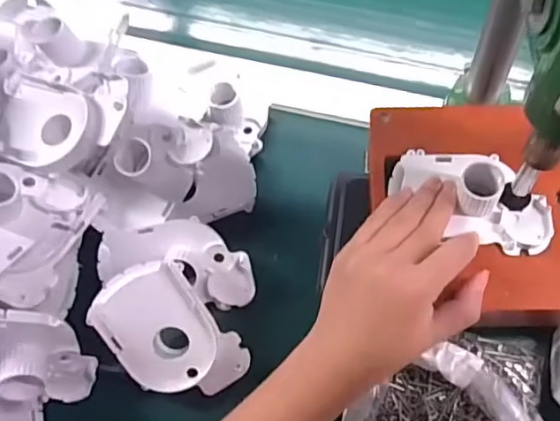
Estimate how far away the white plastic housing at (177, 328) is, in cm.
38.0
